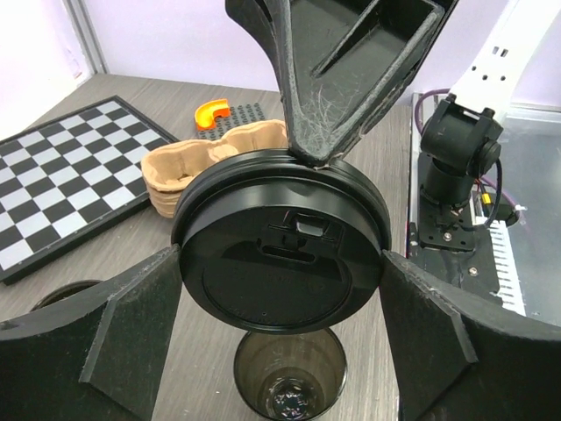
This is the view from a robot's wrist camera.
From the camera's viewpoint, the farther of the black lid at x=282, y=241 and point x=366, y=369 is point x=366, y=369.
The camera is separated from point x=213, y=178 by 13.0 centimeters.
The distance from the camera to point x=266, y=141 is 56.3 centimeters.
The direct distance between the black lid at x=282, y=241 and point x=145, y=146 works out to 56.2 centimeters.
